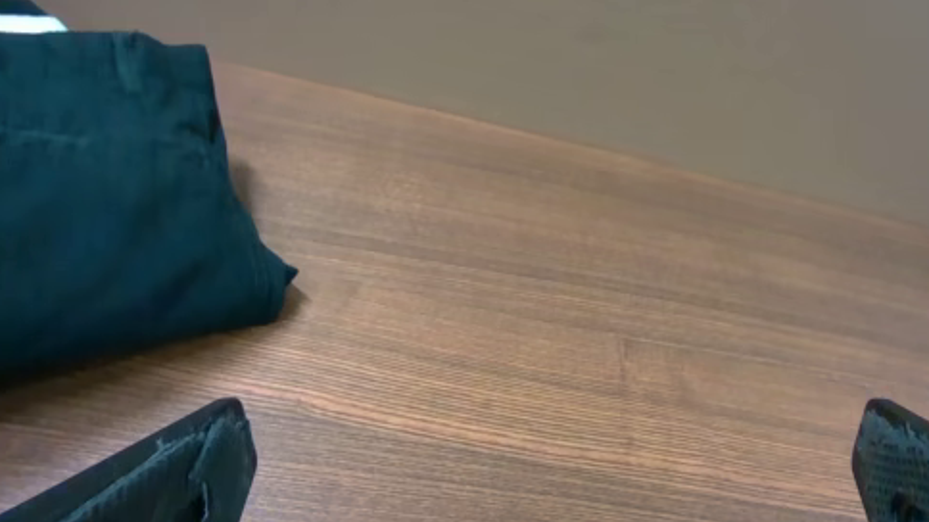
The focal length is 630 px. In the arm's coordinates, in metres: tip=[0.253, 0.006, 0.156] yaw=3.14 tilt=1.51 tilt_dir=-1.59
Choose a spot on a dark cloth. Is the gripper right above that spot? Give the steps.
Dark cloth: pixel (108, 258)
Going straight down, the gripper lands: below the picture
Offset right in the picture ~ -0.167 m
Offset up in the picture ~ 0.149 m
Picture right, in the arm's axes = (cos(yaw), sin(yaw)) = (cos(3.14), sin(3.14)) = (-1.000, 0.002)
Picture up, in the arm's axes = (-sin(yaw), cos(yaw)) = (-0.002, -1.000)
Move = offset right * picture right + offset up * picture up = -0.167 * (-1.000, 0.002) + 0.149 * (-0.002, -1.000) = (0.167, -0.149) m
Target = tip + move = (0.253, 0.006) + (0.167, -0.149) = (0.420, -0.143) m
Length of the move = sqrt(0.167**2 + (-0.149)**2) = 0.224 m
Lined up (within 0.02 m)? 0.224 >= 0.02, so no
